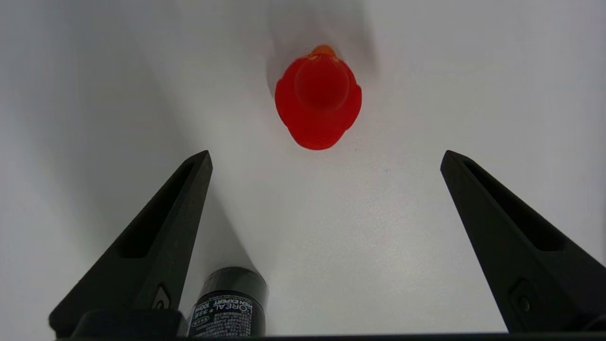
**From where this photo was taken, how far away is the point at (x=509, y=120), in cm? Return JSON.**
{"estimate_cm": 18.8}

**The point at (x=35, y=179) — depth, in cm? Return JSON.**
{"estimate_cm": 19.8}

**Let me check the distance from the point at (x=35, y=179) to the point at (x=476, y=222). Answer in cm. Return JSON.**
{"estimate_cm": 25.4}

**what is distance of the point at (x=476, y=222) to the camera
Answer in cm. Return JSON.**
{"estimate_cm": 9.7}

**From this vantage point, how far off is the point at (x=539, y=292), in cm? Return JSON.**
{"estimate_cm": 7.0}

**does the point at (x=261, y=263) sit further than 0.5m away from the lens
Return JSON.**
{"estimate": false}

